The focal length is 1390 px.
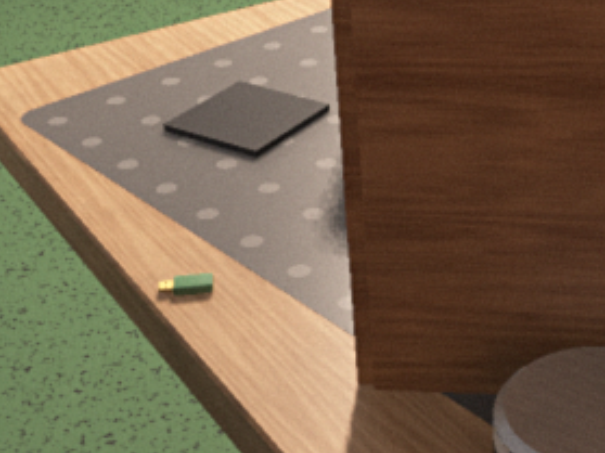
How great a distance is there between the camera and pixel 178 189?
2.579 feet

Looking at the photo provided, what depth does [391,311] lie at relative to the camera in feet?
1.94

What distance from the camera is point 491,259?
568 mm

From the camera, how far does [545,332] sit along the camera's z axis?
0.58m

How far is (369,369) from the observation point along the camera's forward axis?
0.61 m

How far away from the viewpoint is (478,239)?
0.56 meters

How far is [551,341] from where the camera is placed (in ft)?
1.91
